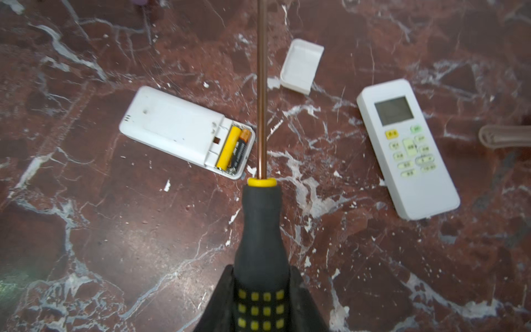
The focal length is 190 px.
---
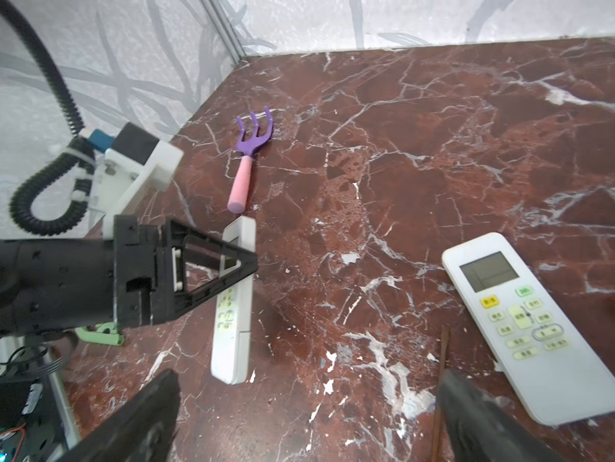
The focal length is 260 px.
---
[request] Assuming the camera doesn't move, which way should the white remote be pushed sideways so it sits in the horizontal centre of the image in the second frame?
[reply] left
